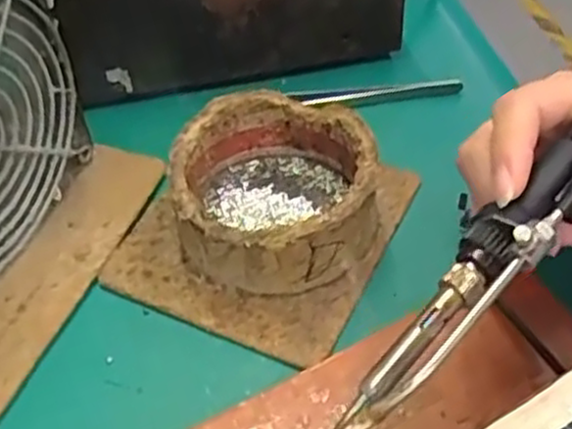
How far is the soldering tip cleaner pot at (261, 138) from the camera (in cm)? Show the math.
Endpoints: (170, 192), (376, 192)
True size ≈ 8.6 cm
Size in pixels = 376 - 170 = 206 px
Focal length ≈ 750 px
Depth = focal length × true size / size in pixels = 750 × 8.6 / 206 = 31.3 cm
